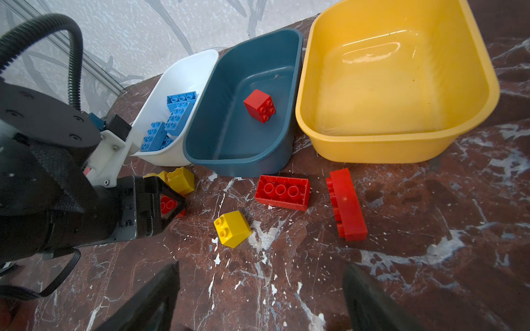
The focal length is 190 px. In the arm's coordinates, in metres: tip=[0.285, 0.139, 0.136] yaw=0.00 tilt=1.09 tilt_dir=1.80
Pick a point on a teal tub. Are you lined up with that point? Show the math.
Teal tub: pixel (252, 165)
Spot straight below the gripper: (308, 285)
Error right in the picture ≈ -0.042 m
Error up in the picture ≈ 0.118 m
Picture right, in the arm's axes = (cos(yaw), sin(yaw)) = (cos(0.00), sin(0.00)) = (1.000, 0.000)
Picture up, in the arm's axes = (-sin(yaw), cos(yaw)) = (0.000, 1.000)
Move = error right · picture right + error up · picture up = -0.042 · (1.000, 0.000) + 0.118 · (0.000, 1.000) = (-0.042, 0.118) m
Goal = tip + move = (0.285, 0.139) + (-0.042, 0.118) = (0.243, 0.257) m
Distance to move = √((-0.042)² + 0.118²) = 0.125 m
Lined up (within 0.02 m)? 0.125 ≥ 0.02, so no
